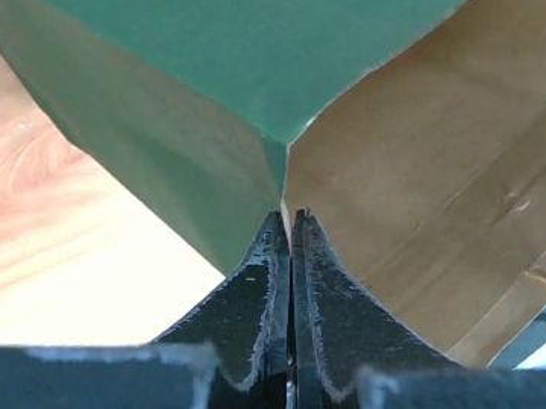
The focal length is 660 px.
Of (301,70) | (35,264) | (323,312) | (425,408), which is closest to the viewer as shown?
(425,408)

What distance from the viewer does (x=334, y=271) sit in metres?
0.107

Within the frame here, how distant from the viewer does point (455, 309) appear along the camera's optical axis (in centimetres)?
21.6

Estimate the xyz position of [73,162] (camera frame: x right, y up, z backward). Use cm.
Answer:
(-11.3, 2.4, -37.6)

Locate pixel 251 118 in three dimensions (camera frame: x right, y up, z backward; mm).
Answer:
(-4, 16, -119)

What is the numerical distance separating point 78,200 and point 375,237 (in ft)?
0.688

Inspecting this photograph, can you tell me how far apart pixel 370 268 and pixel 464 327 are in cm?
3.7

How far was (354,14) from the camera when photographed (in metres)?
0.128

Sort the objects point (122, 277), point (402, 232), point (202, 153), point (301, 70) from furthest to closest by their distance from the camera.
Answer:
1. point (122, 277)
2. point (402, 232)
3. point (202, 153)
4. point (301, 70)

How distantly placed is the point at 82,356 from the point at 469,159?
22.0cm

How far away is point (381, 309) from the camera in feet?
0.300

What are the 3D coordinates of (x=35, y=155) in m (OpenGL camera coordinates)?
(-0.131, 0.028, -0.366)

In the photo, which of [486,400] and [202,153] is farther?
[202,153]

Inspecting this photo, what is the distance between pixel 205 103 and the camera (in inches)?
5.12

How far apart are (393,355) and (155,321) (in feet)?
1.185

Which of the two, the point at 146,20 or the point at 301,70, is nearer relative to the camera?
the point at 301,70

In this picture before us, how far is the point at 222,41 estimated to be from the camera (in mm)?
137

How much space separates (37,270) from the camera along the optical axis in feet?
1.252

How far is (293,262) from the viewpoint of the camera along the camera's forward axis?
11.2 centimetres

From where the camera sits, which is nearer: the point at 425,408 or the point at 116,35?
the point at 425,408

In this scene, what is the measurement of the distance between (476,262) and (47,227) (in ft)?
0.824

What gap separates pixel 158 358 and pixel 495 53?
241 millimetres

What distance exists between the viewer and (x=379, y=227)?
0.236m
